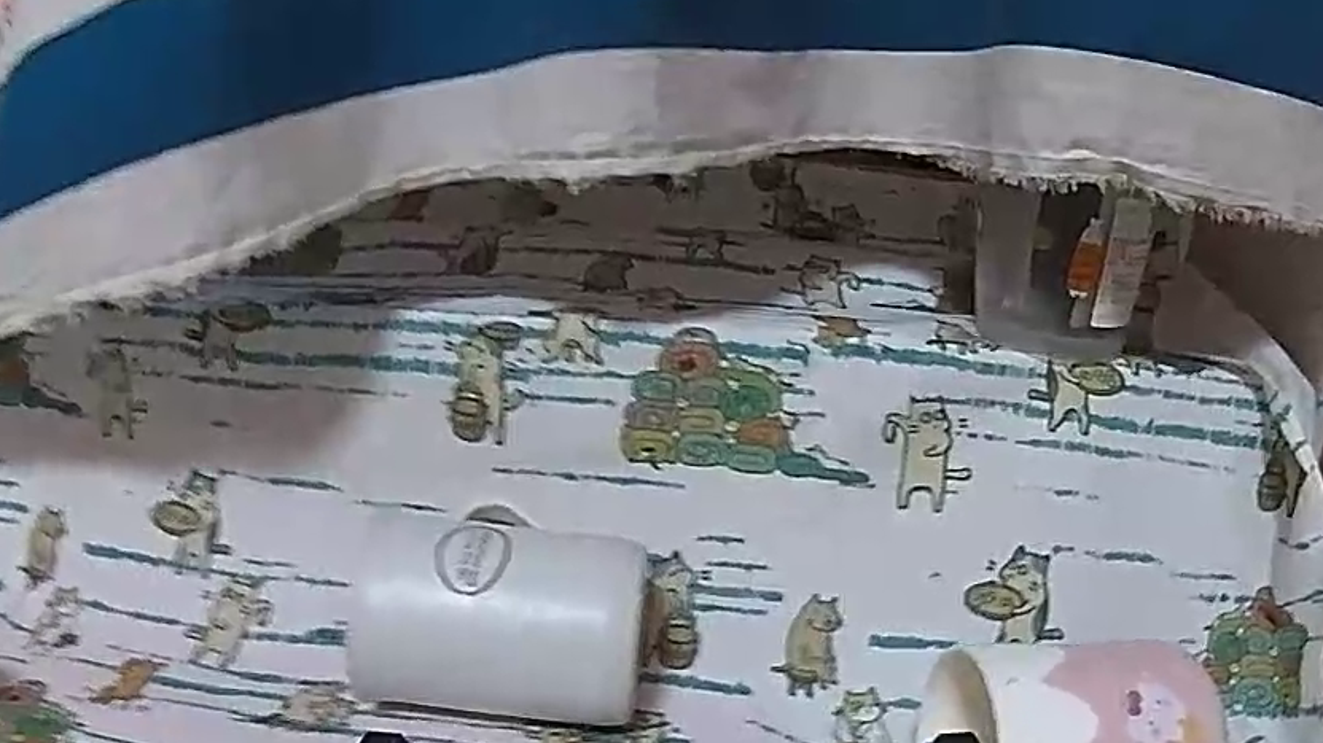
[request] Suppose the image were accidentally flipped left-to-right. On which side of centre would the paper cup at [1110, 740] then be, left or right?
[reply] Left.
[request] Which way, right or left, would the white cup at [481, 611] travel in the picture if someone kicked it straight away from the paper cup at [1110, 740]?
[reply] Left.
